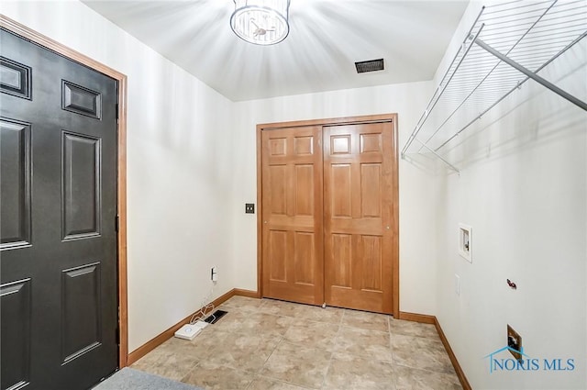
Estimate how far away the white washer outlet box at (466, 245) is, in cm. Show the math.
Opposite edges: (465, 225), (465, 259)
Actual size: about 23.7 cm
Size in the image = 259 - 225 = 34 px
Focal length: about 260 px
Distance from the camera = focal length * actual size / size in the image = 260 * 23.7 / 34 = 181.2 cm
